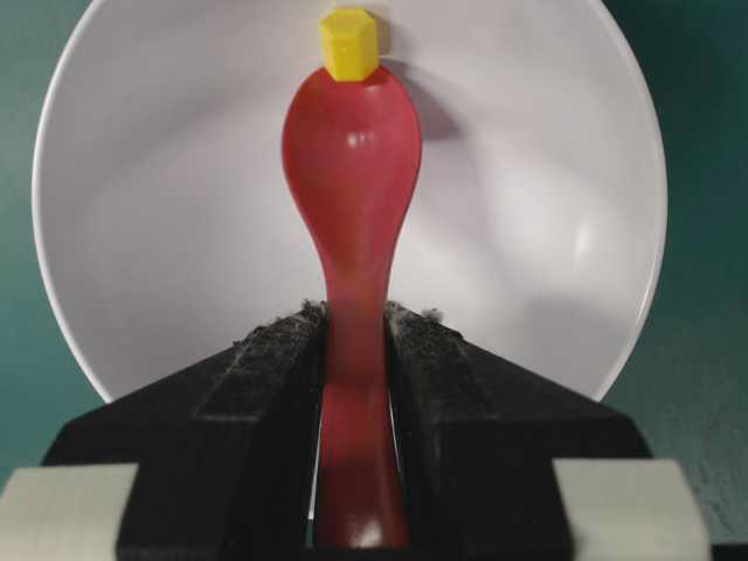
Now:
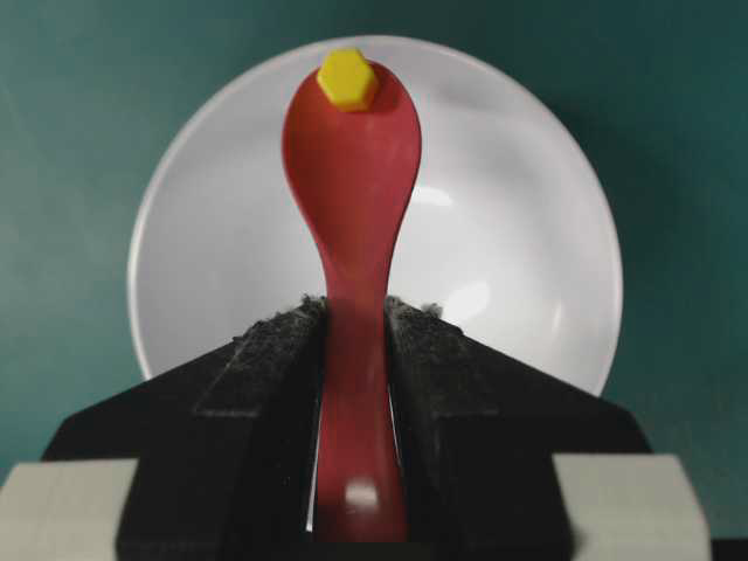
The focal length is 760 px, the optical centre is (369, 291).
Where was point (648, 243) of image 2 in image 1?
[693, 135]
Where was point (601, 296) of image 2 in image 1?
[642, 213]
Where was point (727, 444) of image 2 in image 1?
out of view
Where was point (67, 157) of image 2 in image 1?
out of view
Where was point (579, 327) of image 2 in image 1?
[610, 251]
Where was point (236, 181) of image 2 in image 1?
[172, 64]
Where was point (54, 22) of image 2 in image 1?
out of view
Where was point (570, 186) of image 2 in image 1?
[608, 67]
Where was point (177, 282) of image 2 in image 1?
[104, 196]
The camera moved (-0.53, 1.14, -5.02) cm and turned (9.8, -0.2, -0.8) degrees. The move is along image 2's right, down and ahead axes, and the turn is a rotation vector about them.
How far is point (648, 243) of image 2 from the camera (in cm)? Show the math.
Same point in image 1: (693, 135)
Lens distortion: small
Without the rotation = (693, 135) rotated by (-9.8, 0.2, 0.8) degrees = (691, 271)
Parallax in x = 691 - 648 = 43 px
Pixels from centre = 691 - 369 = 322 px
Depth = (focal length · move right - pixels from centre · move ahead) / parallax = (760 · (-0.53) - 322 · (-5.02)) / 43 = (-402.8 - (-1616.44)) / 43 = 1213.64 / 43 = 28.2 cm
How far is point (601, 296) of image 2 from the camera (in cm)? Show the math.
Same point in image 1: (642, 213)
Lens distortion: small
Without the rotation = (642, 213) rotated by (-9.8, 0.2, 0.8) degrees = (644, 347)
Parallax in y = 347 - 296 = 51 px
Pixels from centre = 347 - 291 = 56 px
Depth = (focal length · move down - pixels from centre · move ahead) / parallax = (760 · 1.14 - 56 · (-5.02)) / 51 = (866.4 - (-281.12)) / 51 = 1147.52 / 51 = 22.5 cm
